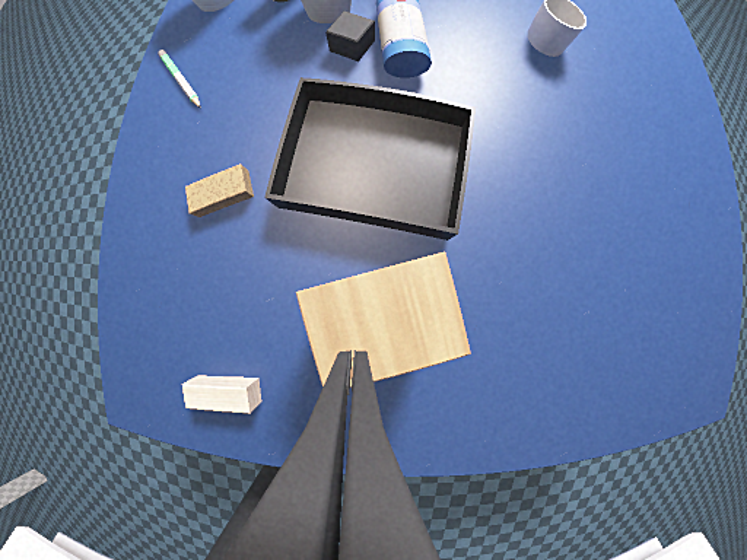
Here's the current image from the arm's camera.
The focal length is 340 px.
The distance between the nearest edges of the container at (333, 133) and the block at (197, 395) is 0.164 meters.
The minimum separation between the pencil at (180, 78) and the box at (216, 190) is 0.096 meters.
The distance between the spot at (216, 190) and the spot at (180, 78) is 0.175 meters.
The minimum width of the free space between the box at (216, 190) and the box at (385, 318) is 0.117 meters.
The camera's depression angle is 89 deg.
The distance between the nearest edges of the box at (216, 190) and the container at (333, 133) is 0.027 meters.
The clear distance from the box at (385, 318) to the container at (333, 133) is 0.029 meters.
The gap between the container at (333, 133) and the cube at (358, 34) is 0.055 meters.
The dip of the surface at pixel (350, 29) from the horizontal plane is 1 deg.
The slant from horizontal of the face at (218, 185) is 0 deg.
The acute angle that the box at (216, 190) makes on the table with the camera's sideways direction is 16 deg.
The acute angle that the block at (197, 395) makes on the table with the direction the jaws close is 0 deg.
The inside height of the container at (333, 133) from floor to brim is 0.037 meters.
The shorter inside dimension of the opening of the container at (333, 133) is 0.113 meters.
